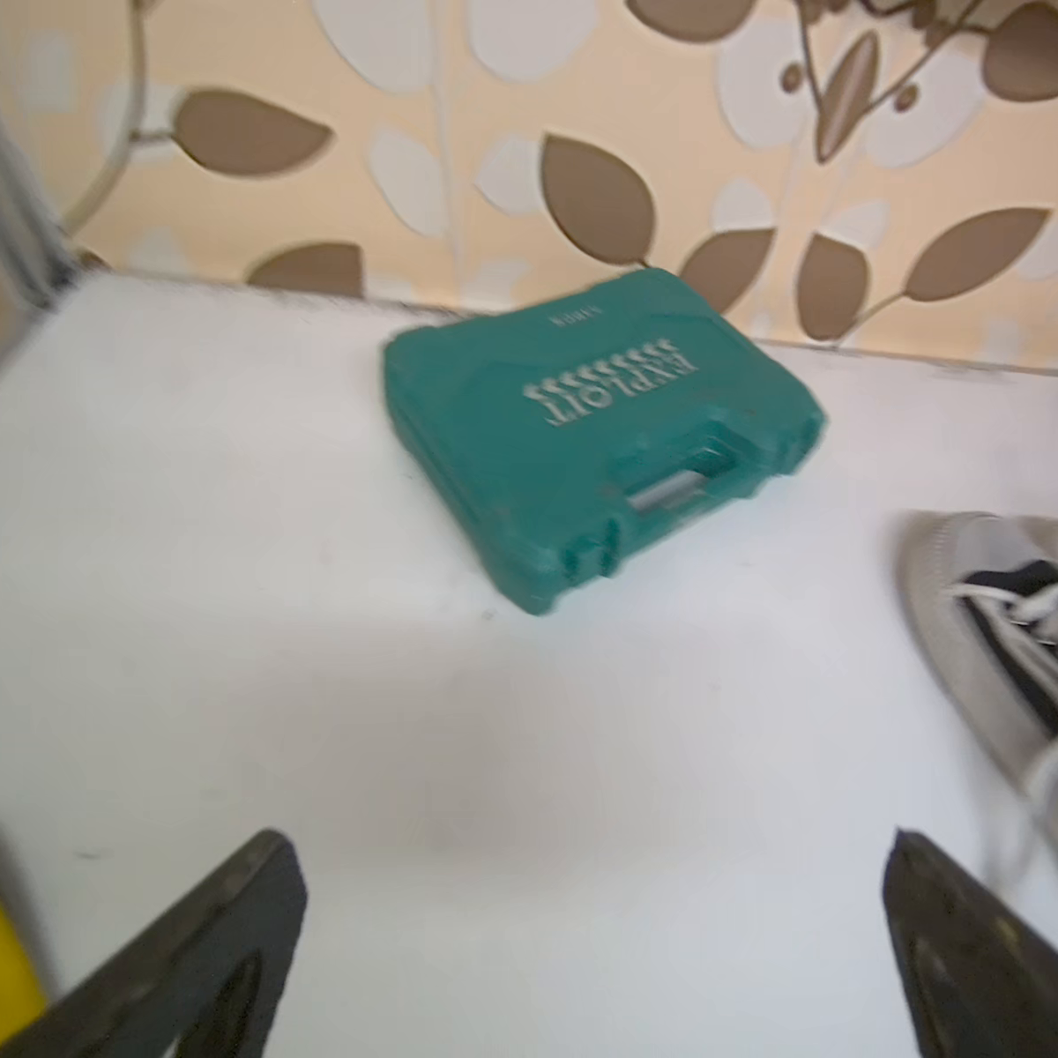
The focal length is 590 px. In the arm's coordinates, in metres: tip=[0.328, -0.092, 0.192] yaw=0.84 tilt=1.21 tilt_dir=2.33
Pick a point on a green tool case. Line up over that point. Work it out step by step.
Green tool case: pixel (597, 413)
Spot straight below the gripper: (499, 994)
Offset right in the image ~ 0.025 m
Offset up in the image ~ 0.252 m
Image right, in the arm's axes = (cos(yaw), sin(yaw)) = (cos(0.84), sin(0.84)) = (0.667, 0.745)
Image up, in the arm's axes = (-sin(yaw), cos(yaw)) = (-0.745, 0.667)
Move = offset right * image right + offset up * image up = 0.025 * (0.667, 0.745) + 0.252 * (-0.745, 0.667) = (-0.171, 0.187) m
Goal = tip + move = (0.328, -0.092) + (-0.171, 0.187) = (0.157, 0.095) m
Length of the move = sqrt((-0.171)**2 + 0.187**2) = 0.253 m
Already lined up (within 0.02 m)? 0.253 >= 0.02, so no
